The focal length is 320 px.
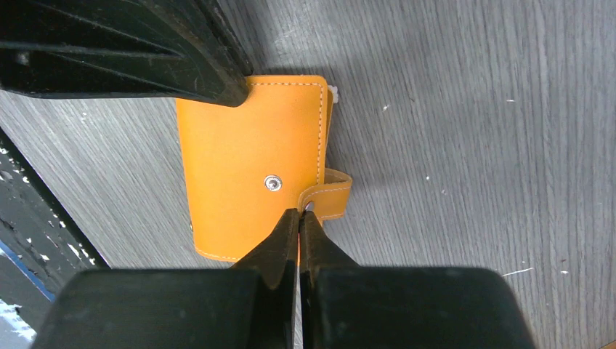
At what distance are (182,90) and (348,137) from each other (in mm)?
81

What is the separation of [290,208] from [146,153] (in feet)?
0.303

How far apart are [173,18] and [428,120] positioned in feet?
0.384

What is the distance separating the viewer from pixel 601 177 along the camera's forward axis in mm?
153

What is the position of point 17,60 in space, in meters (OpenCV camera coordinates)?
(-0.087, -0.036, 0.095)

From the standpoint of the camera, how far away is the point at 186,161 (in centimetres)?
16.0

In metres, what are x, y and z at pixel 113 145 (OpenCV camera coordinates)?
(-0.110, -0.019, 0.180)

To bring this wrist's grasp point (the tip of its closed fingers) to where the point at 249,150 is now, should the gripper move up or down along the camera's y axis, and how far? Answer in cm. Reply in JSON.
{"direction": "up", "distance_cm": 3.1}

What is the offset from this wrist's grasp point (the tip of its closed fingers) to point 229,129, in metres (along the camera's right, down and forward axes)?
(-0.032, -0.041, -0.003)

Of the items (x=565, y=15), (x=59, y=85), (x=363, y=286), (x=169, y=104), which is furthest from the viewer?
(x=169, y=104)

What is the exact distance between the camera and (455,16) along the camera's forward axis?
0.426 ft

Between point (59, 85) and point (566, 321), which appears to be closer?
point (59, 85)

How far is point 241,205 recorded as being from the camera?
6.30 inches

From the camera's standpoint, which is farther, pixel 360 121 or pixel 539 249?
pixel 539 249

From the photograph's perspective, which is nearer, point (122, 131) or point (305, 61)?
point (305, 61)

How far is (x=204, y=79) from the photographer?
11.7 centimetres

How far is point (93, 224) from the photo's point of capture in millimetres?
211

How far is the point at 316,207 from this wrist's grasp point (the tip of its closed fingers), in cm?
1.0

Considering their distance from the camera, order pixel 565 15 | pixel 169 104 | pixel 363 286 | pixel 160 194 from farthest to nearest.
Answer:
1. pixel 160 194
2. pixel 169 104
3. pixel 565 15
4. pixel 363 286

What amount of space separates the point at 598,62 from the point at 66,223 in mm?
310

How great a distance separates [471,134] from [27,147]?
0.823ft

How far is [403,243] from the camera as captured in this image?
18.5cm

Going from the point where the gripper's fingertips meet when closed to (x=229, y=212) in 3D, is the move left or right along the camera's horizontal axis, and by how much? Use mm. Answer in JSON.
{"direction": "left", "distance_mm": 35}

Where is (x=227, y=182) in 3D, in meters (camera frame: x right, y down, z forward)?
(-0.038, 0.002, 0.156)

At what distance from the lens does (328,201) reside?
15.3 centimetres

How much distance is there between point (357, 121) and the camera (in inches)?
6.12

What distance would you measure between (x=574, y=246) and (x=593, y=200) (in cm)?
3.0
